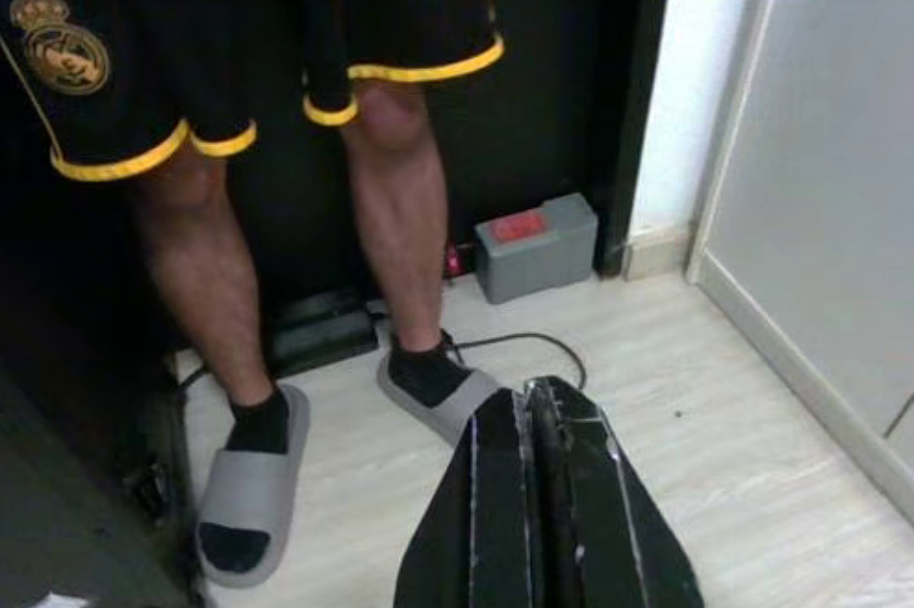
Side to side, the width of the grey box is about 0.120 meters.
At its longest, the grey box measures roughly 0.179 meters.
Judging by eye, the grey box is 1.101 meters from the camera.
